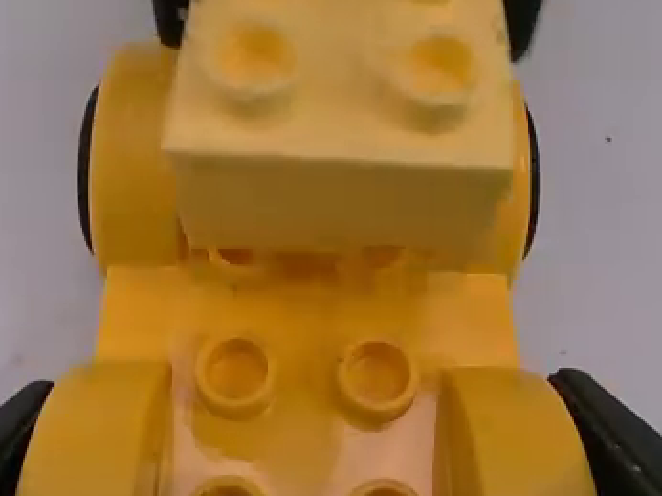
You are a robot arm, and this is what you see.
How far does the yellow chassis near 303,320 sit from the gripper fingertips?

1.4 centimetres.

